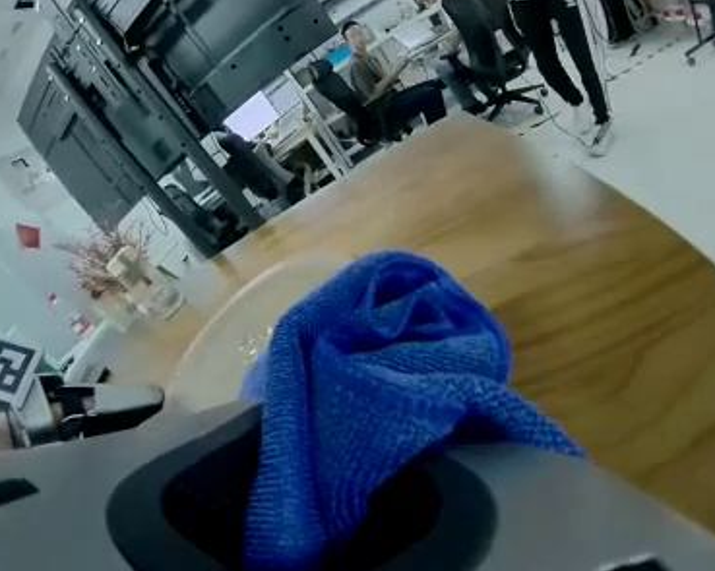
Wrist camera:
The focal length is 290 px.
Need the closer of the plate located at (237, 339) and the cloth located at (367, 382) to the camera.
the cloth
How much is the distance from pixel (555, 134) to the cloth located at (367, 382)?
around 213.9 centimeters
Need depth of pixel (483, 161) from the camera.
around 30.0 centimeters
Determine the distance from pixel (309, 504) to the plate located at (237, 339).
around 26.4 centimeters
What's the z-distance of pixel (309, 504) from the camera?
around 7.1 centimeters
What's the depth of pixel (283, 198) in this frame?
around 197.5 centimeters
